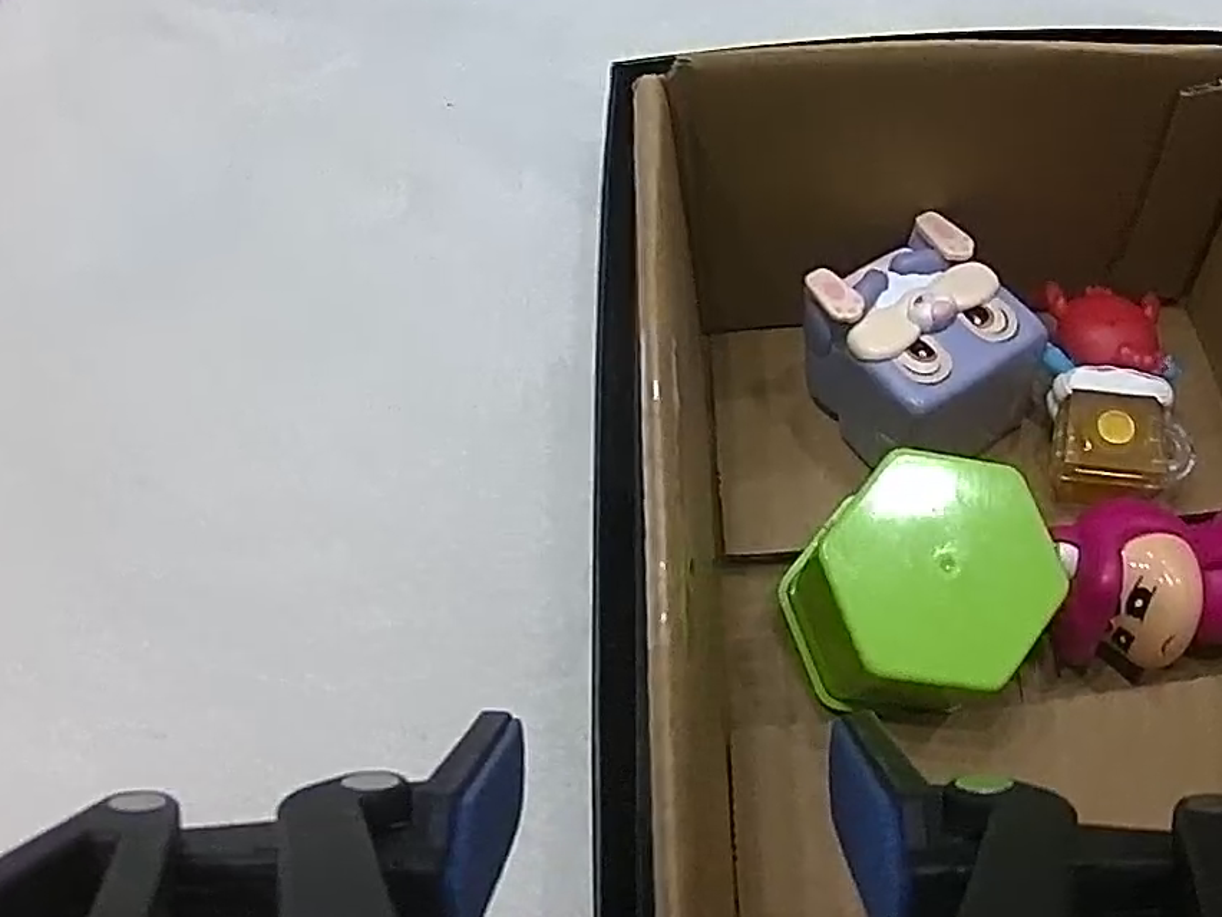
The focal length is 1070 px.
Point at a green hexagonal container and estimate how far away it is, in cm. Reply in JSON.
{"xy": [918, 597], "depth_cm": 19.2}
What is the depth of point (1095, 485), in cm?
23.0
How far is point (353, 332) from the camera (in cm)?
30.7
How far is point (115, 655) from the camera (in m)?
0.263
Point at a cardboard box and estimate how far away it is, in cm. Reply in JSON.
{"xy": [1196, 175], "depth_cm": 22.6}
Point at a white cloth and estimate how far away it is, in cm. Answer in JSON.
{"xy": [114, 422], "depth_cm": 30.3}
